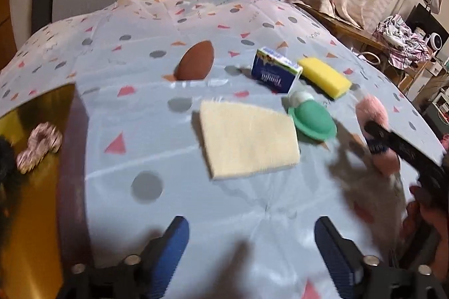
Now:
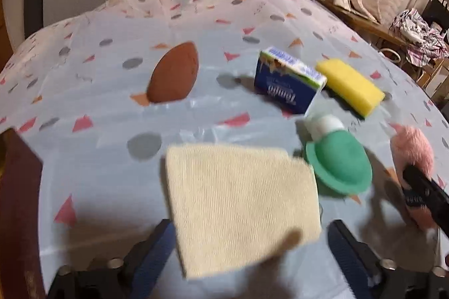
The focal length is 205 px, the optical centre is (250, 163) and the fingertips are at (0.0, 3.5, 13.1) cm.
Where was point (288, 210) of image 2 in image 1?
[278, 141]
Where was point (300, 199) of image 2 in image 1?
[285, 135]
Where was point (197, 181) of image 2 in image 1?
[221, 121]
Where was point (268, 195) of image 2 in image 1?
[265, 132]
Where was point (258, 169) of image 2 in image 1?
[259, 117]
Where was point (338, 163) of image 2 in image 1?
[310, 119]
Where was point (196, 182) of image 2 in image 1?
[220, 121]
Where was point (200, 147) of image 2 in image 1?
[222, 102]
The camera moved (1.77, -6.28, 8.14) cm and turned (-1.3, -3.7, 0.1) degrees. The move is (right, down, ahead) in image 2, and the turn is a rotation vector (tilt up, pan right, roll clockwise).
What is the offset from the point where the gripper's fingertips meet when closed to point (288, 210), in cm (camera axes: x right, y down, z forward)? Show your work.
Match in image 1: (278, 141)
Lens distortion: small
Corrected for the turn = (278, 141) rotated by (1.3, 3.7, -0.1) degrees = (292, 136)
Shift in y = 136 − 210 = -74 px
Pixels from centre = 136 − 163 = -27 px
Depth = (focal length × move down − pixels from centre × move ahead) / shift = (205 × (-6.28) − (-27) × 8.14) / (-74) = (-1287.4 − (-219.78)) / (-74) = -1067.62 / (-74) = 14.4 cm
Right of the camera = (x − centre x) × depth / focal length = (288 − 250) × 14.4 / 205 = 2.7 cm
Down from the camera = (y − centre y) × depth / focal length = (210 − 163) × 14.4 / 205 = 3.3 cm
Offset = (right, down, depth) − fingertips = (2.7, 3.3, 14.4) − (0.0, 3.5, 13.1) = (2.7, -0.2, 1.3) cm
Between the fingers? maybe
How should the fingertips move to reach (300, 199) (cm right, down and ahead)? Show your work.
Match in image 1: (285, 135)
Lens distortion: small
Corrected for the turn = (285, 135) rotated by (1.3, 3.7, -0.1) degrees = (299, 130)
Shift in y = 130 − 199 = -69 px
Pixels from centre = 130 − 163 = -33 px
Depth = (focal length × move down − pixels from centre × move ahead) / shift = (205 × (-6.28) − (-33) × 8.14) / (-69) = (-1287.4 − (-268.62)) / (-69) = -1018.78 / (-69) = 14.8 cm
Right of the camera = (x − centre x) × depth / focal length = (300 − 250) × 14.8 / 205 = 3.6 cm
Down from the camera = (y − centre y) × depth / focal length = (199 − 163) × 14.8 / 205 = 2.6 cm
Offset = (right, down, depth) − fingertips = (3.6, 2.6, 14.8) − (0.0, 3.5, 13.1) = (3.6, -0.9, 1.7) cm
Between the fingers? no
